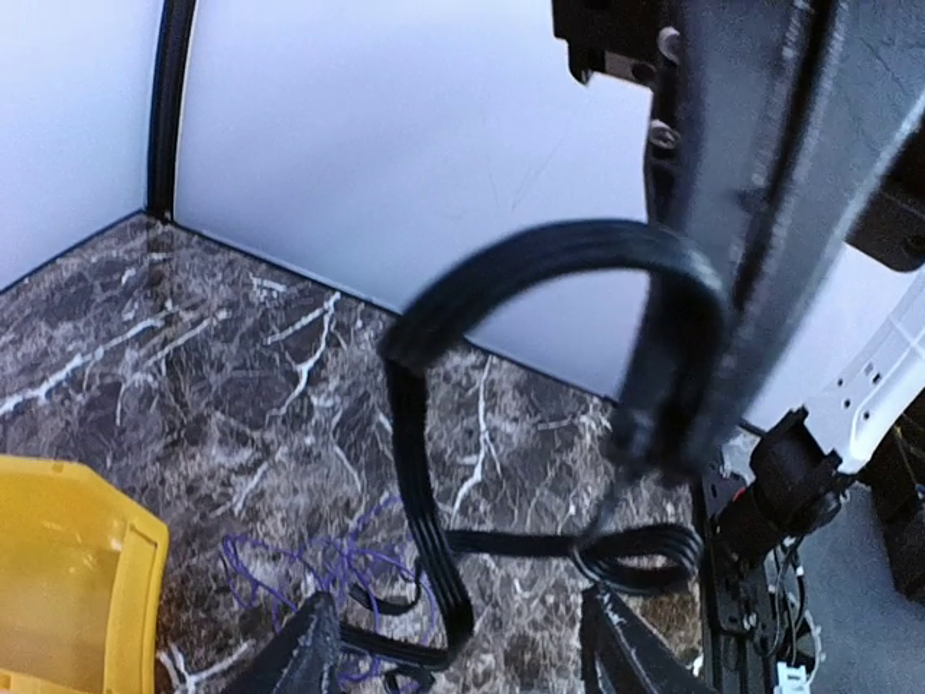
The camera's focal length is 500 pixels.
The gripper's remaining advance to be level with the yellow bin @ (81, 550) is 0.09m.
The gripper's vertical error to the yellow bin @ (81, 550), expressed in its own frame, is 0.12m down.
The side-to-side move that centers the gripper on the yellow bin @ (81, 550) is 0.23m to the left.
